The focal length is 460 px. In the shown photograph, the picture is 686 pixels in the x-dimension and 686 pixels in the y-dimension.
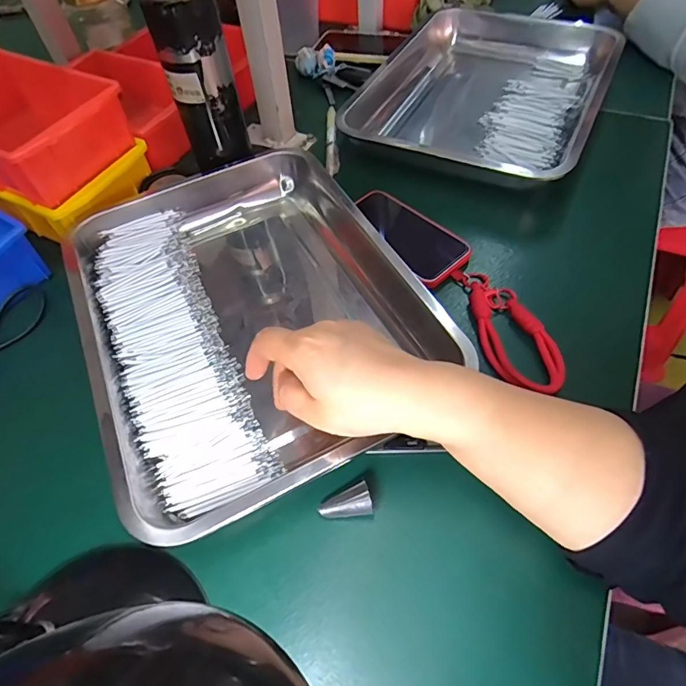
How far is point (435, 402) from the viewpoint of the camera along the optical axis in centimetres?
25.9

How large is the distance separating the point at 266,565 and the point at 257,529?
0.023m

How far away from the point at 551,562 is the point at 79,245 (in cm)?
47.8

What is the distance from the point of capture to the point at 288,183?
1.681 feet

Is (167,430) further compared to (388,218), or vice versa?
(388,218)

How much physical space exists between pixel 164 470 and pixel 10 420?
6.67 inches

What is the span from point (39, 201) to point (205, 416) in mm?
274

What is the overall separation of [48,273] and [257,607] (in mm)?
379

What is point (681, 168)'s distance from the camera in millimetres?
798

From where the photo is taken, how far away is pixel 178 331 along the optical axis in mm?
385

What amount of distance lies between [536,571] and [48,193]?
506mm

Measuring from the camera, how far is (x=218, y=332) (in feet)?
1.339

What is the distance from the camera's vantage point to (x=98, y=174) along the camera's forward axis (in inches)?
18.31

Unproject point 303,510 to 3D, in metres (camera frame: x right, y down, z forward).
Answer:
(-0.027, 0.117, 0.320)

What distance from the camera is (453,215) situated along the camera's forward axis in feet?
1.801

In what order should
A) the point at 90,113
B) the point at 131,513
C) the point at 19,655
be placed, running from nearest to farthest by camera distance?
1. the point at 19,655
2. the point at 131,513
3. the point at 90,113

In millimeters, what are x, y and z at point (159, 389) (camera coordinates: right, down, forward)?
(-141, 35, 353)

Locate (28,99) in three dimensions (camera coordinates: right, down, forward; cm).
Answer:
(-36.7, -28.5, 53.8)

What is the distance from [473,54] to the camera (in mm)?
697

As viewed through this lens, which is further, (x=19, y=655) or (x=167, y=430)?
(x=167, y=430)

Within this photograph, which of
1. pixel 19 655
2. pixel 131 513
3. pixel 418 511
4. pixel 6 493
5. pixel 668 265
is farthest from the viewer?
pixel 668 265

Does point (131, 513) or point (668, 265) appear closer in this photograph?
point (131, 513)

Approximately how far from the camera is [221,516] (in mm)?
288
